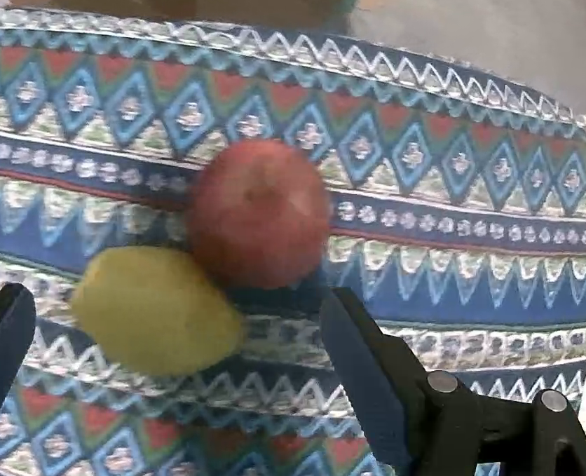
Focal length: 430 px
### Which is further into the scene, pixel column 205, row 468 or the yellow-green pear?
Pixel column 205, row 468

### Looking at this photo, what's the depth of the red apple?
7.5 in

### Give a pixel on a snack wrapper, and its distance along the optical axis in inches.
Snack wrapper not found

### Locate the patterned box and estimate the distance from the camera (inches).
No patterned box in view

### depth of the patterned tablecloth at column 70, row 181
8.9 in

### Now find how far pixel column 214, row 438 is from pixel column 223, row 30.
9.5 in

